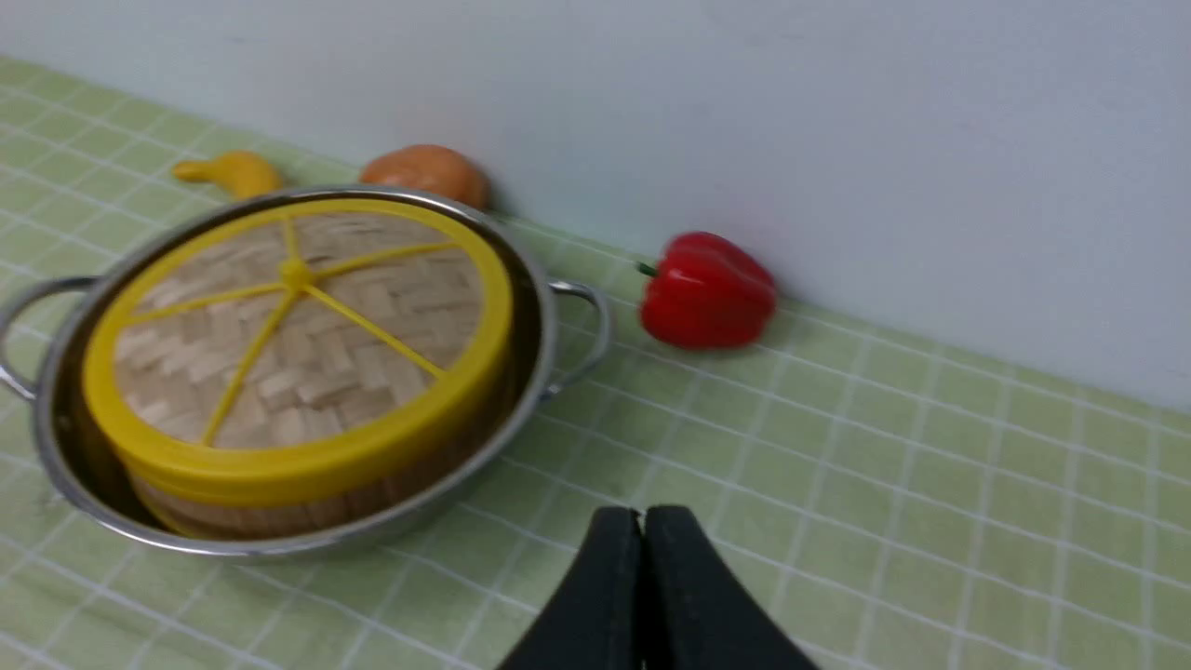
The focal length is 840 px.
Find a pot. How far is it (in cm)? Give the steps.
Pixel: (88, 477)
Opposite edges: (49, 477), (543, 275)
Span in pixels = √((543 - 49)² + (477 - 275)²) = 534 px
Actual span ≈ 26.9 cm
Distance = focal length × actual span / span in pixels = 840 × 26.9 / 534 = 42.3 cm
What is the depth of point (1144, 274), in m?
0.485
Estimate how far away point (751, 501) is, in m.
0.494
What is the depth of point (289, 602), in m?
0.441
